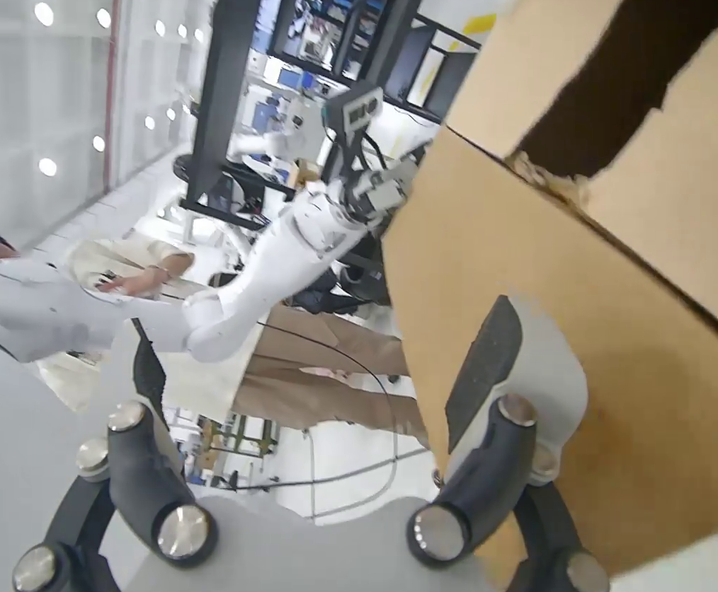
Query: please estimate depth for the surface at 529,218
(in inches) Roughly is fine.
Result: 7in
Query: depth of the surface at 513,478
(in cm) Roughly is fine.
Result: 7cm
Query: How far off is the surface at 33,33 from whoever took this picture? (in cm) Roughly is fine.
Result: 297cm
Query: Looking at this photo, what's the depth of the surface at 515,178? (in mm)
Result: 188mm
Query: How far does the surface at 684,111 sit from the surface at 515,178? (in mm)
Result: 80mm
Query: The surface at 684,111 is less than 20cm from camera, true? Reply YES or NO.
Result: YES
